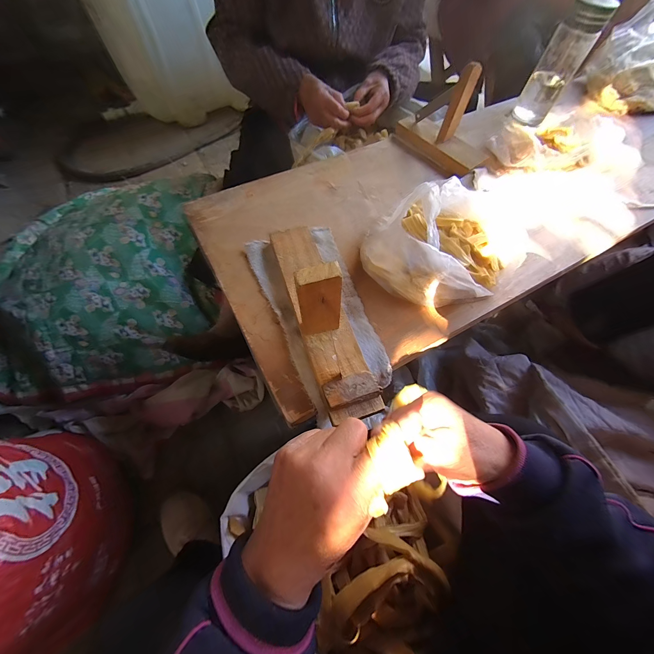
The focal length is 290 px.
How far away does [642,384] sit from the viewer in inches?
30.37

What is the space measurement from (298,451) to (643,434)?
0.731 m

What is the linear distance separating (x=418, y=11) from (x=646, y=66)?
0.506 m

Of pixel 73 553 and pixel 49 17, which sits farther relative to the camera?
pixel 49 17

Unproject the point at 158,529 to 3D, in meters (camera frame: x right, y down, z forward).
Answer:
(-0.362, 0.434, 0.620)

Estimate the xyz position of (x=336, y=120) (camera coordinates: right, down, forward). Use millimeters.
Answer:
(20, -435, 608)

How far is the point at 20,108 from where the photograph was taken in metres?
1.392

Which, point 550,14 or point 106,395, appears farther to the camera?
point 550,14

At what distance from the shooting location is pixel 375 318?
381 mm

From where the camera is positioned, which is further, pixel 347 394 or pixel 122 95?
pixel 122 95

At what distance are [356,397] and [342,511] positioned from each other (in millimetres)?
132

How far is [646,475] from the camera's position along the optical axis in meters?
0.547

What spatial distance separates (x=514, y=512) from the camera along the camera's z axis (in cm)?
24.2

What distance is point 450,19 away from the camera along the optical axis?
3.359 feet

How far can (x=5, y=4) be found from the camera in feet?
3.879

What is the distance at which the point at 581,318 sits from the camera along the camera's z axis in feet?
2.748

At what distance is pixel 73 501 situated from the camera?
0.455 m

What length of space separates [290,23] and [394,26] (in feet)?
0.802

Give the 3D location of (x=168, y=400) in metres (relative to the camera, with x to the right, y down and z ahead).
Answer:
(-0.375, 0.173, 0.684)

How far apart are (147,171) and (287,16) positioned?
860mm

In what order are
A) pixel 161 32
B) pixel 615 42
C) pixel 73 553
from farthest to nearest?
pixel 161 32 → pixel 615 42 → pixel 73 553

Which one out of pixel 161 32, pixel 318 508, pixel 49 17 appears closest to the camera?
pixel 318 508

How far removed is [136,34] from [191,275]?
87.1cm
